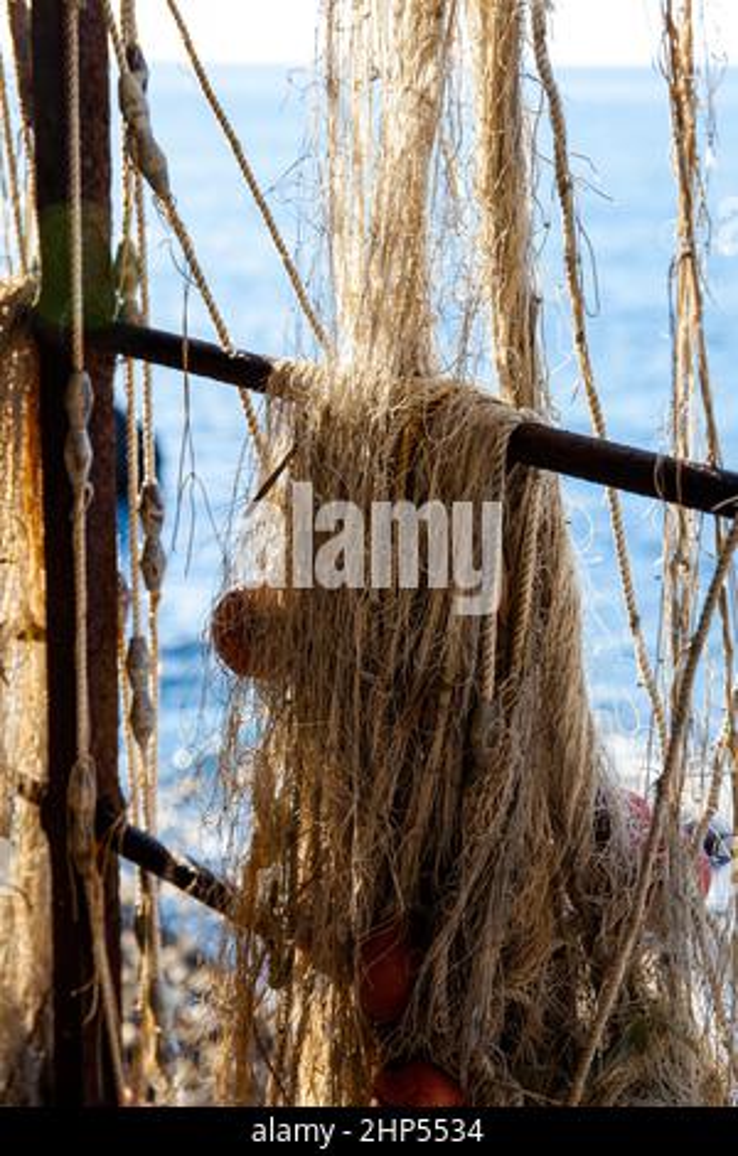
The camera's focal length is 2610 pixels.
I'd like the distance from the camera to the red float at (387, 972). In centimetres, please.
228.5 centimetres
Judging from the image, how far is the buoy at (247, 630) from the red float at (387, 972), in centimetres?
33.4 centimetres
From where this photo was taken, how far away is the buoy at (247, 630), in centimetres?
236.8 centimetres
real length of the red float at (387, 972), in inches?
3.4 inches
